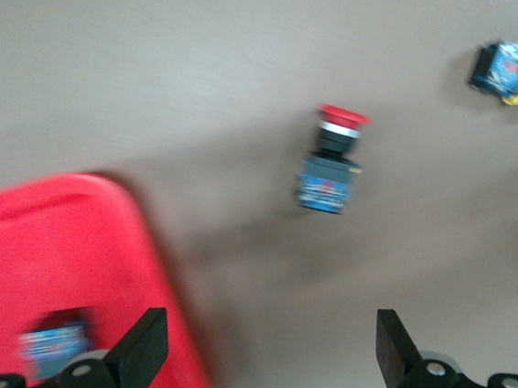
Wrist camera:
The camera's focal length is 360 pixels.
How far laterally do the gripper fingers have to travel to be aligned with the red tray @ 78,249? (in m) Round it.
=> 0.16 m left, more or less.
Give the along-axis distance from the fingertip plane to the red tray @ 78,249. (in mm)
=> 108 mm more.
